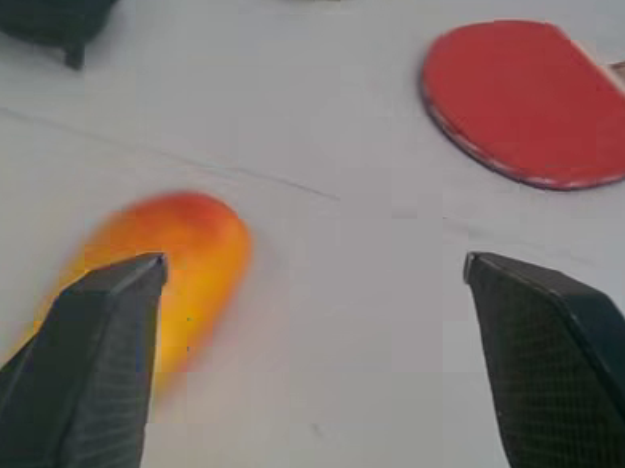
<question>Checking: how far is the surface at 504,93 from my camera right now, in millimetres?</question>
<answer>Looks like 419 mm.</answer>
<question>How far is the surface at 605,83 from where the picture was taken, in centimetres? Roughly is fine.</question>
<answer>45 cm.</answer>
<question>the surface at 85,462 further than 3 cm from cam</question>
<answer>yes</answer>
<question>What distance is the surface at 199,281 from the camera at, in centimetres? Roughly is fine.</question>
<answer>I'd say 25 cm.</answer>
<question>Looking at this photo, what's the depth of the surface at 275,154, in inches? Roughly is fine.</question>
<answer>It's about 14 in away.</answer>
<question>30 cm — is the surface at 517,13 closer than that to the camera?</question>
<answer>no</answer>
